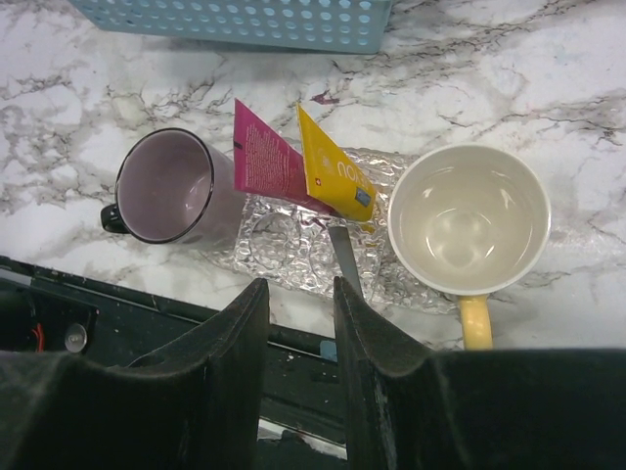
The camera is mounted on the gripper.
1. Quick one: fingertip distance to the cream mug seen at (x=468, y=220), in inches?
7.3 inches.
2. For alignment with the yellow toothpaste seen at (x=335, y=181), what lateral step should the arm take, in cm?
Right: 1.7 centimetres.
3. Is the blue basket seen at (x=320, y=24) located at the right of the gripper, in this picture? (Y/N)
Y.
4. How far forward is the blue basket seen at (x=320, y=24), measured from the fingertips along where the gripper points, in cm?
24.5 centimetres.
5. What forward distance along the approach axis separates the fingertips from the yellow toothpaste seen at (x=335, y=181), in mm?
71 millimetres.
